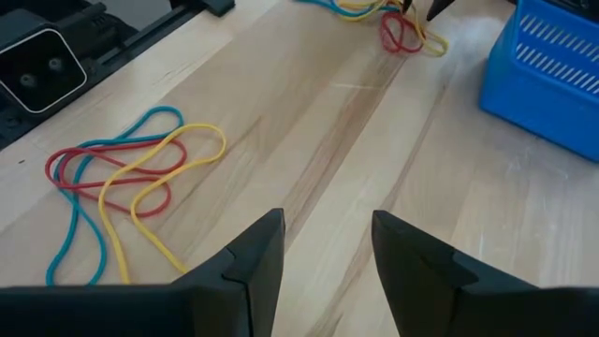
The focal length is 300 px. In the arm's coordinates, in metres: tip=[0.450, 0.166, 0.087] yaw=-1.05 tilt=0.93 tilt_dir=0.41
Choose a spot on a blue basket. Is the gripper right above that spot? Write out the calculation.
Blue basket: pixel (539, 93)
Where the gripper would land: (296, 276)
Offset right in the picture: about 0.186 m
Offset up in the picture: about 0.135 m
Picture right, in the arm's axes = (cos(yaw), sin(yaw)) = (cos(-1.05), sin(-1.05)) = (0.498, -0.867)
Picture up, in the arm's axes = (-sin(yaw), cos(yaw)) = (0.867, 0.498)
Move = offset right * picture right + offset up * picture up = 0.186 * (0.498, -0.867) + 0.135 * (0.867, 0.498) = (0.210, -0.094) m
Goal = tip + move = (0.450, 0.166) + (0.210, -0.094) = (0.660, 0.072) m
Length of the move = sqrt(0.210^2 + (-0.094)^2) = 0.230 m
Lined up (within 0.02 m)? 0.230 >= 0.02, so no
